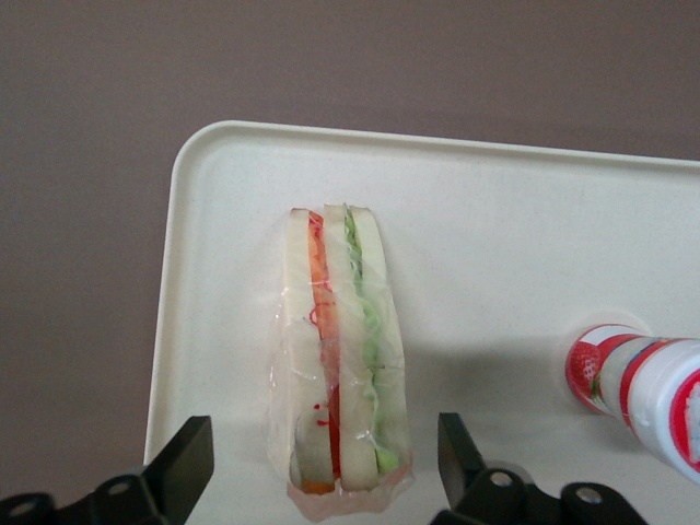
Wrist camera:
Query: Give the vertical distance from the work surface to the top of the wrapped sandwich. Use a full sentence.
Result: Measured up from the work surface, the highest point of the wrapped sandwich is at 0.105 metres.
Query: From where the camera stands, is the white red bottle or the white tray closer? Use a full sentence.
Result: Between the white red bottle and the white tray, the one more in the foreground is the white red bottle.
